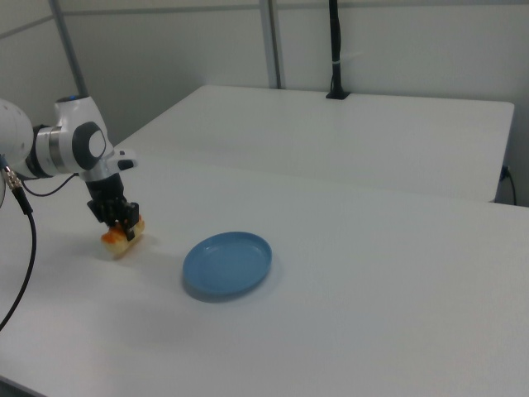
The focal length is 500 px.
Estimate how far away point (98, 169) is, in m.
1.078
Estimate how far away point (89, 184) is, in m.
1.107
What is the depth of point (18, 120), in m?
0.744
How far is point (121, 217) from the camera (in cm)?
116.4
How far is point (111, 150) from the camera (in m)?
1.098
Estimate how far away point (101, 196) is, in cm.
111.7
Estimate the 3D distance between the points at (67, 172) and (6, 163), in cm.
24.1
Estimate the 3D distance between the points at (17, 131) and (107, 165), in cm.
34.7
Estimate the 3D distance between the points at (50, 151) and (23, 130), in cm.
20.9
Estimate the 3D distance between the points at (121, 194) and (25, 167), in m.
0.229
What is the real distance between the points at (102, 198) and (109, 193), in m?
0.020
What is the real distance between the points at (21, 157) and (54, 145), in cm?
18.9
